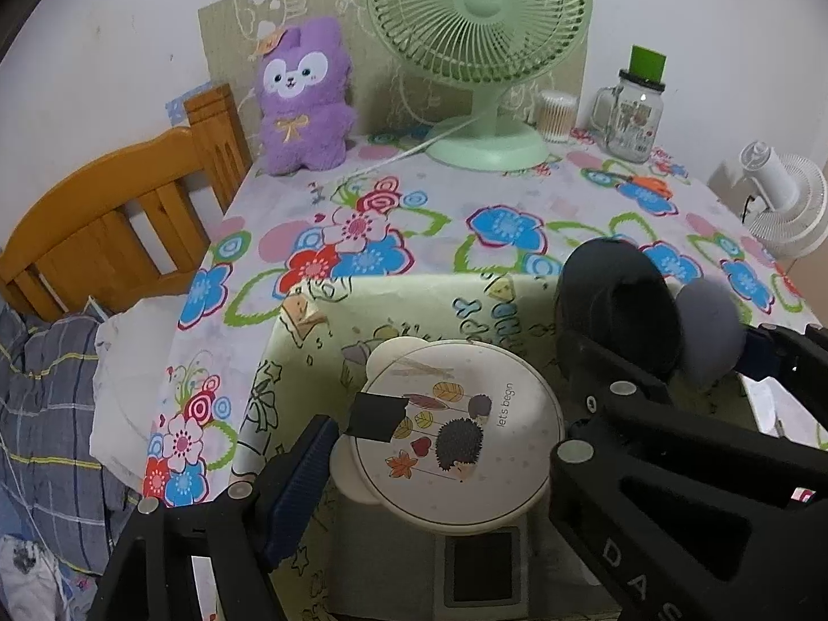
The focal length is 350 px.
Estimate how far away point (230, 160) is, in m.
0.41
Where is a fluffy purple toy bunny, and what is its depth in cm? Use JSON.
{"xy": [301, 99], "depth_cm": 33.5}
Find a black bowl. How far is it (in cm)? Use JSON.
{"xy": [618, 304], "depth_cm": 11.9}
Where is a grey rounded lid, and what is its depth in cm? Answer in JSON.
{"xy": [706, 333], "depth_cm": 10.2}
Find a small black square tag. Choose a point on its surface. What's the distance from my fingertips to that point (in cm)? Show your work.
Where the fingertips would meet: at (449, 417), depth ≈ 13.1 cm
Small black square tag: at (375, 417), depth ≈ 11.4 cm
Ahead = object depth - fingertip depth = 11.4 - 13.1 = -1.7 cm
Right of the fingertips ≈ -2.5 cm
Down from the fingertips ≈ -0.4 cm
Straight-line distance = √(ahead² + right² + down²) = √((-1.7)² + (-2.5)² + (-0.4)²) = 3.0 cm
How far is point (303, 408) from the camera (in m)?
0.13
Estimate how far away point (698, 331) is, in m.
0.11
